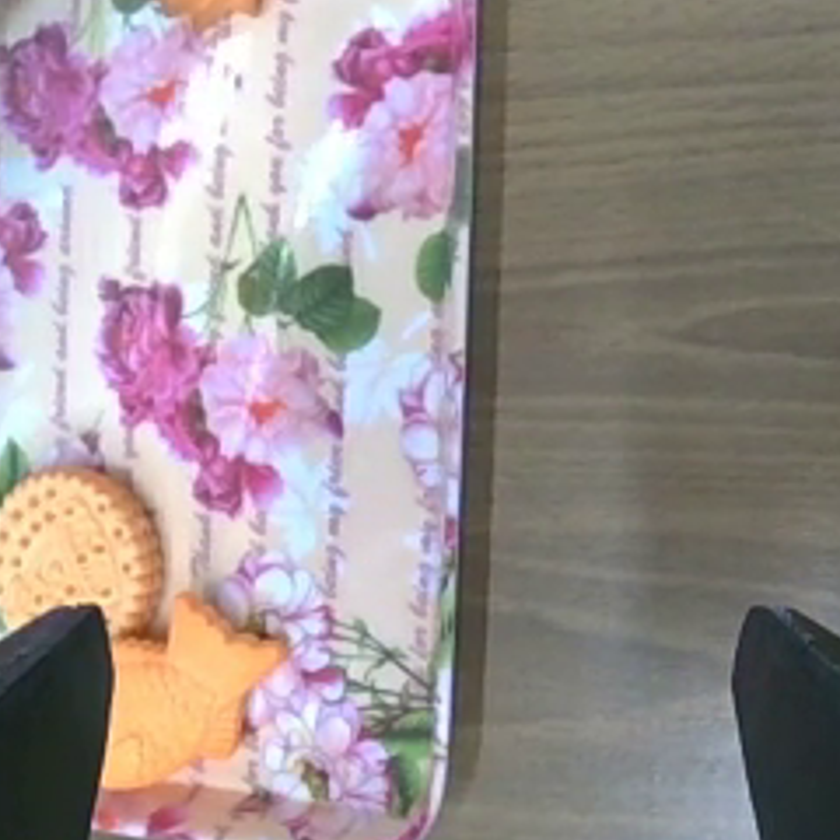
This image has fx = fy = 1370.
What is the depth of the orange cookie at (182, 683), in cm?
33.6
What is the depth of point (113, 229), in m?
0.337
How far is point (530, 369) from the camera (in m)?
0.302
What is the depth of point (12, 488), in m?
0.353
